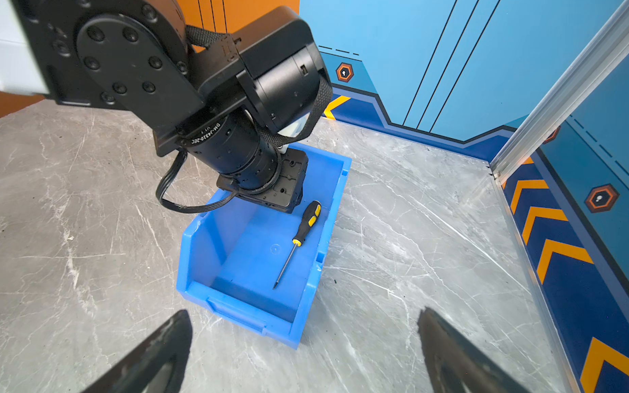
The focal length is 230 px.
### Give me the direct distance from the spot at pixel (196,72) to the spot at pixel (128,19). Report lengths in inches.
approximately 1.7 in

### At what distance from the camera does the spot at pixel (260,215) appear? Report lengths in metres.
approximately 0.396 m

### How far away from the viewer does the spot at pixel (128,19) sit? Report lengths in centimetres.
approximately 9.9 cm

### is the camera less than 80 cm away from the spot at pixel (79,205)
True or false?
true

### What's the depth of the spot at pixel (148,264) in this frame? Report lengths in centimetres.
approximately 32.1 cm

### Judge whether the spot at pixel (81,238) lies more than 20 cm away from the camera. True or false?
true

